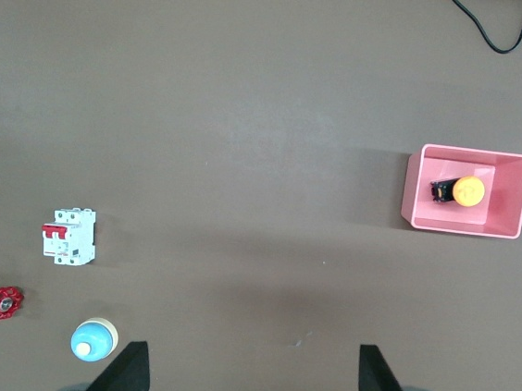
Prompt: Measure the width of the yellow button from the image. Give it in millimetres.
Response: 41 millimetres wide.

Prompt: How much is the distance from the pink bin at pixel [503, 171] to the yellow button at pixel [468, 189]? Give it in millimetres.
Response: The distance is about 101 millimetres.

Prompt: Depth reading at the yellow button? Give it in millimetres.
Response: Around 448 millimetres.

